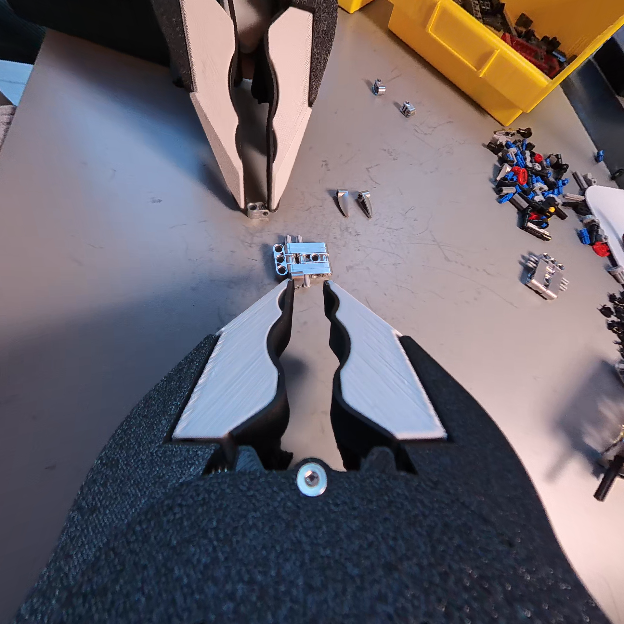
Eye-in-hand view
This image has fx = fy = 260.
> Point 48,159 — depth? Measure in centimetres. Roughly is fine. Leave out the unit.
17
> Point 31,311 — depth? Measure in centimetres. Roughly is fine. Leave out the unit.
14
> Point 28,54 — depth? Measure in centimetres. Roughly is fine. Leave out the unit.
24
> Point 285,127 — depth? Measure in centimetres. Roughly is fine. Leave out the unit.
16
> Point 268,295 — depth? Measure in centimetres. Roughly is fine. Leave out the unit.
12
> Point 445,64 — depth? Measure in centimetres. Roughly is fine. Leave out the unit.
29
